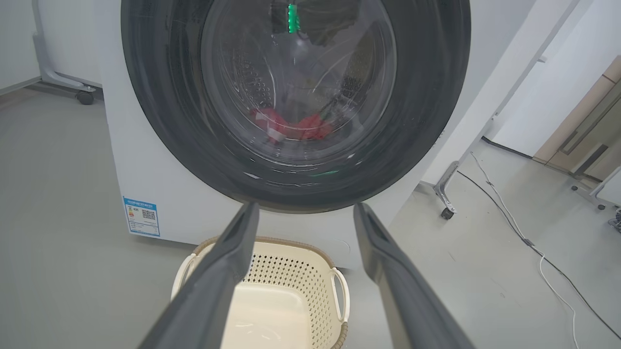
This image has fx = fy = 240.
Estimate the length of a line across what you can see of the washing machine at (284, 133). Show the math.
Real span ≈ 52.8 cm
Edge pixels: (110, 133), (440, 133)
Span in the image = 440 - 110 = 330 px
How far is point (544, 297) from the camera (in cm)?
83.6
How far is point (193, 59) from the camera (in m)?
0.335
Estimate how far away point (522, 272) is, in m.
0.925
